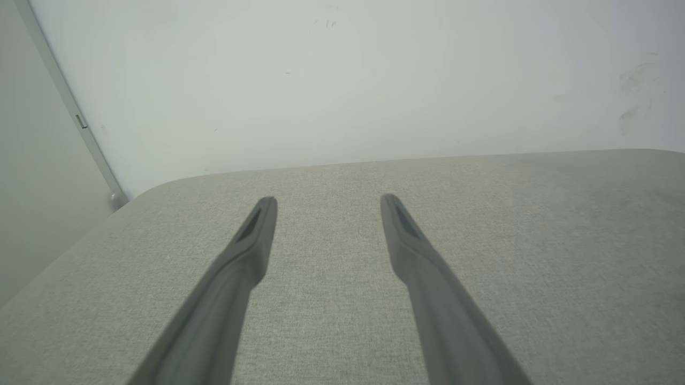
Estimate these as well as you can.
So is point (x=249, y=104) further from the camera than 900 mm, would you say?
Answer: No
So is point (x=171, y=274) further from the camera than 600 mm, would you say?
Answer: No
So is point (x=127, y=363) further from the camera than 97 mm, would you say?
Answer: Yes
So is point (x=367, y=293) further from the camera than 400 mm, would you say?
Answer: No
So is point (x=457, y=183) further from the camera than 200 mm, would you say?
Answer: Yes
So is point (x=587, y=94) further from the camera than 290 mm, would you say?
Answer: Yes
